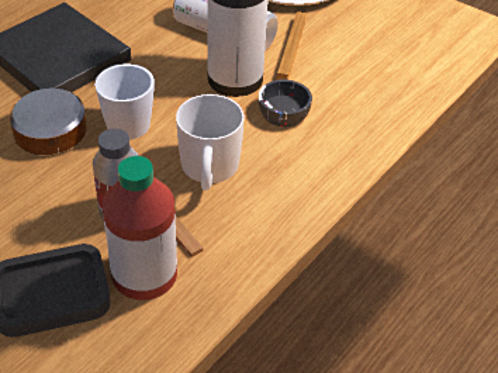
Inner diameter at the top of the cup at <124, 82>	0.060m
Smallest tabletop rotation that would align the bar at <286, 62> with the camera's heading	10°
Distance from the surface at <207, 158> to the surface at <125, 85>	0.174m
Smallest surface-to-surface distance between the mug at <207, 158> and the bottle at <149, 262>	0.069m
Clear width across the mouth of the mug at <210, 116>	0.068m
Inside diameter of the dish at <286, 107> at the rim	0.055m
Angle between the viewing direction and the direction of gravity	43°
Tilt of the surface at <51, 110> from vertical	90°
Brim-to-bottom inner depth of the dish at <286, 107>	0.019m
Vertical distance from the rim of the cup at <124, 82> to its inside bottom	0.058m
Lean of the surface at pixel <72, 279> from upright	90°
